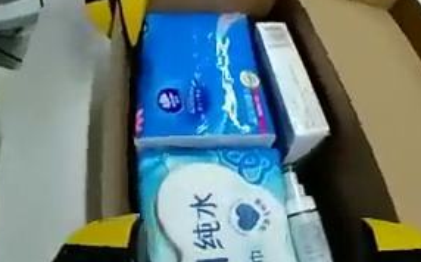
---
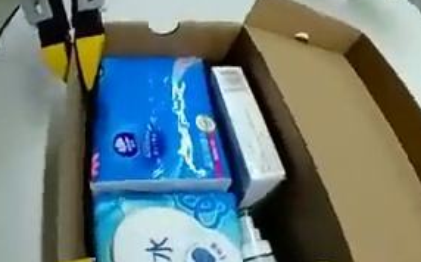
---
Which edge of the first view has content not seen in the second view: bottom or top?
bottom
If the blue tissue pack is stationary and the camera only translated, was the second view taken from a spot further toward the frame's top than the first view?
yes
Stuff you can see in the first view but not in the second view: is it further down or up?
down
